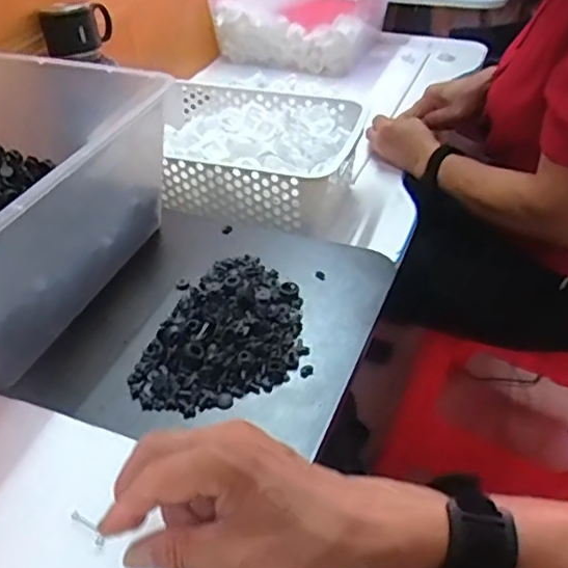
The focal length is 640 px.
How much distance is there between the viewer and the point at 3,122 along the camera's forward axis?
0.643 metres

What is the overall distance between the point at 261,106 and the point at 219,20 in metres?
0.382

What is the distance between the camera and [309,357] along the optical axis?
49.1 cm

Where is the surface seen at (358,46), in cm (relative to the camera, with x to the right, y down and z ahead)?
(12.9, -41.4, 113.6)

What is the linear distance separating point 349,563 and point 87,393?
242 millimetres

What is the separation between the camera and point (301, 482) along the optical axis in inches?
12.53

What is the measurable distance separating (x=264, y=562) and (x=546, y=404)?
1.262 meters

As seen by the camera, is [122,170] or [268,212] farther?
[268,212]

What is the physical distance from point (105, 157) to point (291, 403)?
257 millimetres

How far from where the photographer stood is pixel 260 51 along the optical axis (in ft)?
3.746

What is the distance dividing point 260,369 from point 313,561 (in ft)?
0.590

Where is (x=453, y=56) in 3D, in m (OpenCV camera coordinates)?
(0.323, -0.434, 1.253)

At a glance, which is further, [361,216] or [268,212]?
[361,216]

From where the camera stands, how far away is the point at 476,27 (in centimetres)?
194.2

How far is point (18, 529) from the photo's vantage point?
37.0 cm

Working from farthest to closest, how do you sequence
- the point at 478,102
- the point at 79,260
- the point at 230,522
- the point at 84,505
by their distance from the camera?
the point at 478,102 → the point at 79,260 → the point at 84,505 → the point at 230,522

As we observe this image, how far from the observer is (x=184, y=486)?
307mm

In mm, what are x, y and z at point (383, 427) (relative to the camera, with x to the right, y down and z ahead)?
(213, 308, 1378)

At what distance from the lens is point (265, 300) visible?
52.5 cm

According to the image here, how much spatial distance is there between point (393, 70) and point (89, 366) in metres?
0.890

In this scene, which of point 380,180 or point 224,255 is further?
point 380,180

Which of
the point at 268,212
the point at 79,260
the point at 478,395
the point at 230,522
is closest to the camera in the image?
the point at 230,522

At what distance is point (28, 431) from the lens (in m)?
0.424
